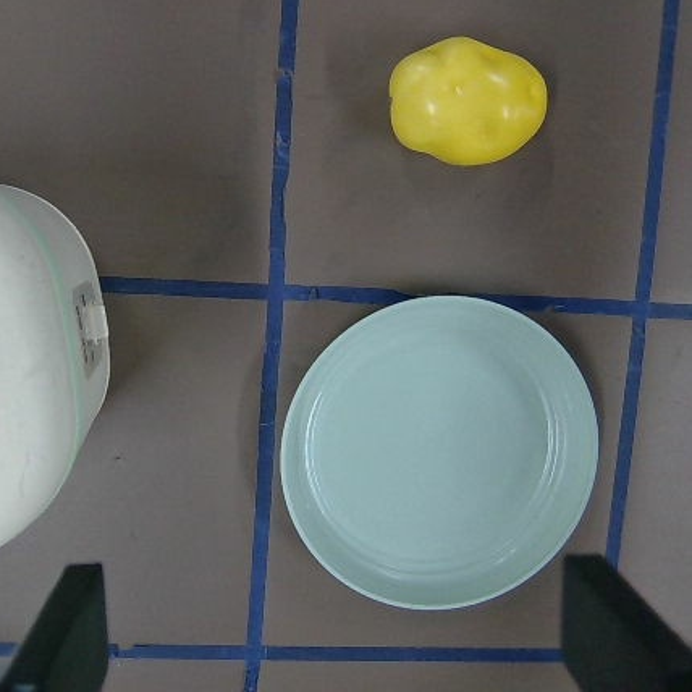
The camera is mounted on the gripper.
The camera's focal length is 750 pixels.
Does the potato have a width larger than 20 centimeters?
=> Nope
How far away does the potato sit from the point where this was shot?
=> 41.8 centimeters
